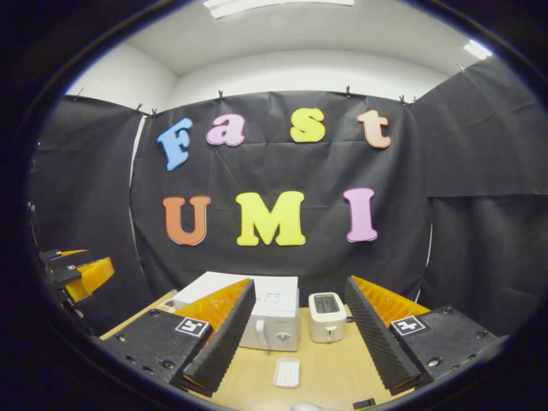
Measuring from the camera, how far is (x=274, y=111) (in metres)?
0.95

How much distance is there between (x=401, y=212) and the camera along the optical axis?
81.3 centimetres

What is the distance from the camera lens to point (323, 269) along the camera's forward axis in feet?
2.85

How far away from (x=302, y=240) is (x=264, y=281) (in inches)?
13.04

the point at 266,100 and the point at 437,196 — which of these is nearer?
the point at 437,196

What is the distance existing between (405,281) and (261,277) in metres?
0.83

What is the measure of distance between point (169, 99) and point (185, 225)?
3.642 feet

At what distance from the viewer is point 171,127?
0.99 m

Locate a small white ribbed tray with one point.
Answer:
(286, 372)

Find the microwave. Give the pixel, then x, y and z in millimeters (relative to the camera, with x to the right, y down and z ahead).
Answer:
(270,313), at (-18, 351, 441)

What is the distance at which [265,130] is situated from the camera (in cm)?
95.9

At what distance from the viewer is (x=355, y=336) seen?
485 millimetres

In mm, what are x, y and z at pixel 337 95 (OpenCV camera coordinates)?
(377, -811, 917)

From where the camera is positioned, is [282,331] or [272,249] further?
[272,249]

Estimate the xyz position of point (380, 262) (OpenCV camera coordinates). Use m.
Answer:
(0.569, 0.353, 0.821)

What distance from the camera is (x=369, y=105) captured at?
887 mm

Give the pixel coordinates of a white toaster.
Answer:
(326, 317)

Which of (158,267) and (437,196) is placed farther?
(158,267)

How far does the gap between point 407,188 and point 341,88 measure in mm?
846

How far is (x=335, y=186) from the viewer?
0.90 m
